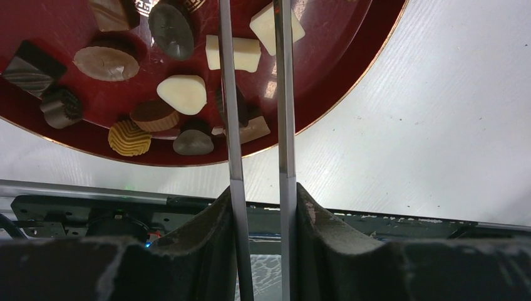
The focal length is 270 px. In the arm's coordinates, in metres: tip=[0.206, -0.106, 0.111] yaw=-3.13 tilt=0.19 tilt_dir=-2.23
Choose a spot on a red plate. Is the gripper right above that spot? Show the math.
Red plate: pixel (336, 52)
Going straight down, the gripper lands at: (252, 94)
Offset right in the picture: about 0.065 m
Offset up in the picture: about 0.032 m
Picture right, in the arm's axes = (cos(yaw), sin(yaw)) = (cos(-3.13), sin(-3.13)) = (-1.000, -0.012)
Picture up, in the arm's axes = (-sin(yaw), cos(yaw)) = (0.012, -1.000)
Move = offset right * picture right + offset up * picture up = 0.065 * (-1.000, -0.012) + 0.032 * (0.012, -1.000) = (-0.065, -0.033) m
New position = tip + move = (0.206, -0.106) + (-0.065, -0.033) = (0.141, -0.139) m
Length of the move = sqrt((-0.065)^2 + (-0.033)^2) = 0.073 m
Lined up (within 0.02 m)? 0.073 >= 0.02, so no
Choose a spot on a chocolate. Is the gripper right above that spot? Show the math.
Chocolate: pixel (34, 71)
Going straight down, the gripper lands at: (252, 94)
Offset right in the picture: about -0.142 m
Offset up in the picture: about 0.036 m
Picture right, in the arm's axes = (cos(yaw), sin(yaw)) = (cos(-3.13), sin(-3.13)) = (-1.000, -0.012)
Picture up, in the arm's axes = (-sin(yaw), cos(yaw)) = (0.012, -1.000)
Move = offset right * picture right + offset up * picture up = -0.142 * (-1.000, -0.012) + 0.036 * (0.012, -1.000) = (0.142, -0.034) m
New position = tip + move = (0.206, -0.106) + (0.142, -0.034) = (0.348, -0.140) m
Length of the move = sqrt(0.142^2 + (-0.034)^2) = 0.146 m
Lined up (within 0.02 m)? 0.146 >= 0.02, so no
